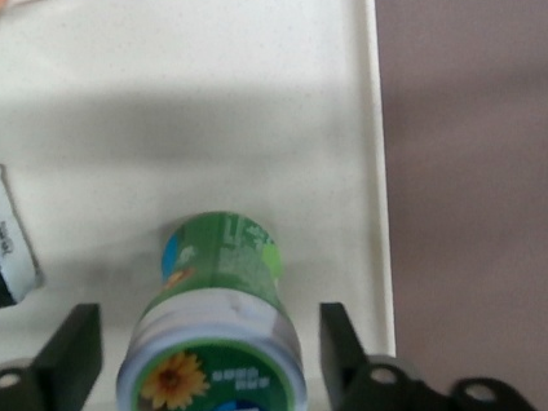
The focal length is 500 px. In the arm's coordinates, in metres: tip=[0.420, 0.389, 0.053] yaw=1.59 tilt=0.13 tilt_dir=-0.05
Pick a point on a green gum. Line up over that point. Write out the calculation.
Green gum: pixel (215, 354)
Spot straight below the gripper: (213, 317)
Gap right in the image ≈ 0.002 m
Gap up in the image ≈ 0.003 m
Image right, in the arm's axes = (cos(yaw), sin(yaw)) = (cos(1.59), sin(1.59)) = (-0.019, 1.000)
Image up, in the arm's axes = (-sin(yaw), cos(yaw)) = (-1.000, -0.019)
Move = gap right · image right + gap up · image up = 0.002 · (-0.019, 1.000) + 0.003 · (-1.000, -0.019) = (-0.003, 0.002) m
New position = tip + move = (0.420, 0.389) + (-0.003, 0.002) = (0.417, 0.391) m
Distance to move = √((-0.003)² + 0.002²) = 0.004 m
Lined up to begin with (within 0.02 m)? 0.004 < 0.02, so yes
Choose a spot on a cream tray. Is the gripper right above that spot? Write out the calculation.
Cream tray: pixel (215, 43)
Spot straight below the gripper: (213, 317)
Gap right in the image ≈ 0.000 m
Gap up in the image ≈ 0.081 m
Image right, in the arm's axes = (cos(yaw), sin(yaw)) = (cos(1.59), sin(1.59)) = (-0.019, 1.000)
Image up, in the arm's axes = (-sin(yaw), cos(yaw)) = (-1.000, -0.019)
Move = gap right · image right + gap up · image up = 0.000 · (-0.019, 1.000) + 0.081 · (-1.000, -0.019) = (-0.081, -0.002) m
New position = tip + move = (0.420, 0.389) + (-0.081, -0.002) = (0.339, 0.387) m
Distance to move = √((-0.081)² + (-0.002)²) = 0.081 m
Lined up (within 0.02 m)? 0.081 ≥ 0.02, so no
